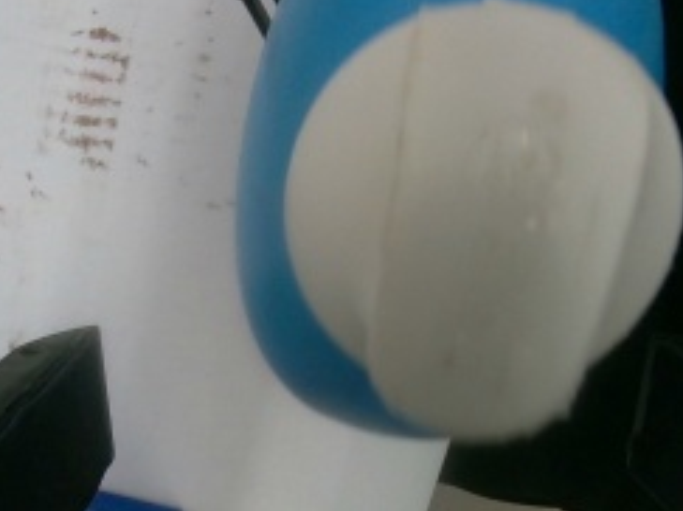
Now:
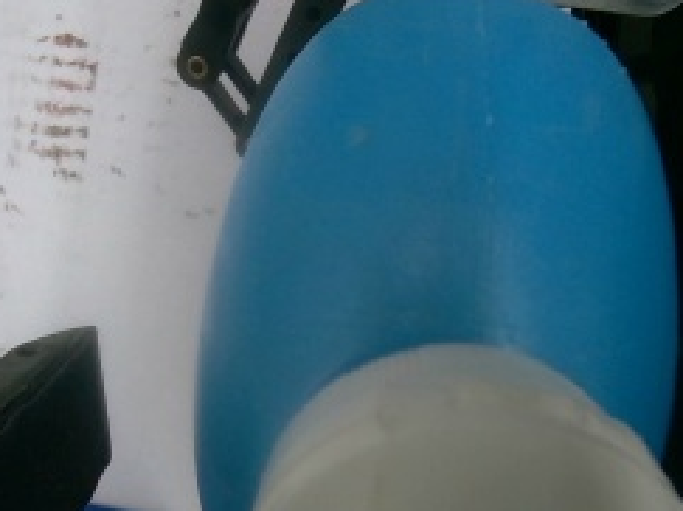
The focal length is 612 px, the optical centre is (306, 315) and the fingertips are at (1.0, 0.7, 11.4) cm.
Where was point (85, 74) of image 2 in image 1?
[117, 67]
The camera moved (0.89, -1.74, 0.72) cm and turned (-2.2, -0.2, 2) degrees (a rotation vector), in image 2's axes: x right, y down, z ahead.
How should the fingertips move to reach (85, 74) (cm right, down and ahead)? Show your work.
In image 1: (117, 67)
Lens distortion: small
With the camera's turn undone = (117, 67) rotated by (2.2, 0.2, -2) degrees = (107, 46)
Parallax in y = 46 - 74 = -28 px
Pixels from centre = 46 - 315 = -269 px
Depth = (focal length · move down - pixels from centre · move ahead) / parallax = (612 · (-1.74) - (-269) · 0.72) / (-28) = (-1064.88 - (-193.68)) / (-28) = -871.2 / (-28) = 31.1 cm
Right of the camera = (x - centre x) · depth / focal length = (85 - 306) · 31.1 / 612 = -11.2 cm
Down from the camera = (y - centre y) · depth / focal length = (74 - 315) · 31.1 / 612 = -12.2 cm
From the fingertips = (right, down, depth) - fingertips = (-11.2, -12.2, 31.1) - (1.0, 0.7, 11.4) = (-12.2, -12.9, 19.7) cm
Between the fingers? no
